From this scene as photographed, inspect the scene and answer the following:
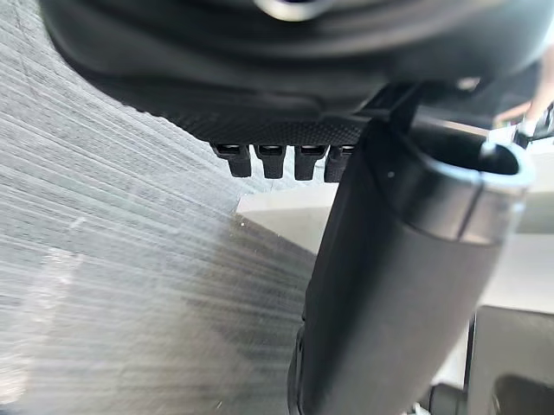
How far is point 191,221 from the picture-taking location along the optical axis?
2.205 ft

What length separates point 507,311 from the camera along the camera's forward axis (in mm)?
373

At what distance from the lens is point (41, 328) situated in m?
0.470

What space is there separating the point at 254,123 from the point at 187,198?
64.2 centimetres

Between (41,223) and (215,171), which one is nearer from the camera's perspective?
(41,223)

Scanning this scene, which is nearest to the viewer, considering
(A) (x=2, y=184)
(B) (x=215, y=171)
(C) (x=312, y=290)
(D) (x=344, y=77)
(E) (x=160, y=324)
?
(D) (x=344, y=77)

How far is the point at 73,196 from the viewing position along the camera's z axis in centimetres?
50.2

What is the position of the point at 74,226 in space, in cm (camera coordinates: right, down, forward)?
(-41.8, 1.3, 50.4)

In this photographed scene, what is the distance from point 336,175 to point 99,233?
0.575 metres

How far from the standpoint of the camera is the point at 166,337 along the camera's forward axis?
632 millimetres

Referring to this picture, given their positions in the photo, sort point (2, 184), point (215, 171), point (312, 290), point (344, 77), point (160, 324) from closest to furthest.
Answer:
point (344, 77), point (312, 290), point (2, 184), point (160, 324), point (215, 171)

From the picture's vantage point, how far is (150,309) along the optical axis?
60.4cm

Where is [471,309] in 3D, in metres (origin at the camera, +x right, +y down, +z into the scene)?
(0.036, 0.018, 0.051)

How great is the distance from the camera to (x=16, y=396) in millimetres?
439

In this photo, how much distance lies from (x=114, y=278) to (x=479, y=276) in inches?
25.98

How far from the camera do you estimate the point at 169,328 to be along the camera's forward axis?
63.5 centimetres

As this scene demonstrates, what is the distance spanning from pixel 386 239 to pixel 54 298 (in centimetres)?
65.1

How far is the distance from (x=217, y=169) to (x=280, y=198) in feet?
0.706

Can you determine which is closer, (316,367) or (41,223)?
(316,367)

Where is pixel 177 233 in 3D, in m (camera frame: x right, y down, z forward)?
(-0.279, 0.033, 0.645)

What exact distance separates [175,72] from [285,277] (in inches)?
35.57

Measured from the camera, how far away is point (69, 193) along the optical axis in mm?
498
